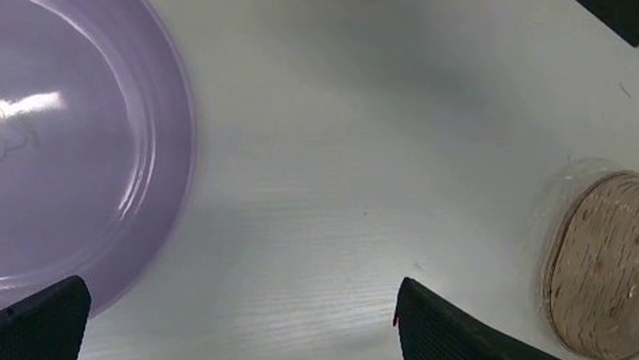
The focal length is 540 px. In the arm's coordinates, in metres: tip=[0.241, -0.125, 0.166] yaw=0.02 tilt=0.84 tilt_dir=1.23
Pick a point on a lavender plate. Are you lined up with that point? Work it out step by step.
Lavender plate: at (8, 116)
Spot straight below the gripper: (148, 225)
Error right in the image ≈ -0.066 m
Error up in the image ≈ 0.055 m
Image right, in the arm's axes = (cos(yaw), sin(yaw)) = (cos(0.02), sin(0.02)) = (1.000, 0.020)
Image up, in the arm's axes = (-sin(yaw), cos(yaw)) = (-0.020, 1.000)
Move = error right * image right + error up * image up = -0.066 * (1.000, 0.020) + 0.055 * (-0.020, 1.000) = (-0.067, 0.054) m
New position = tip + move = (0.241, -0.125) + (-0.067, 0.054) = (0.174, -0.071) m
Distance to move = sqrt((-0.067)^2 + 0.054^2) = 0.086 m
Lined up (within 0.02 m)? 0.086 >= 0.02, so no
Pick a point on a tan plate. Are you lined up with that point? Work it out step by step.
Tan plate: at (616, 264)
Spot straight below the gripper: (148, 225)
Error right in the image ≈ 0.369 m
Error up in the image ≈ -0.044 m
Image right, in the arm's axes = (cos(yaw), sin(yaw)) = (cos(0.02), sin(0.02)) = (1.000, 0.020)
Image up, in the arm's axes = (-sin(yaw), cos(yaw)) = (-0.020, 1.000)
Move = error right * image right + error up * image up = 0.369 * (1.000, 0.020) + (-0.044) * (-0.020, 1.000) = (0.370, -0.037) m
New position = tip + move = (0.241, -0.125) + (0.370, -0.037) = (0.611, -0.162) m
Distance to move = sqrt(0.370^2 + (-0.037)^2) = 0.372 m
Lined up (within 0.02 m)? 0.372 >= 0.02, so no
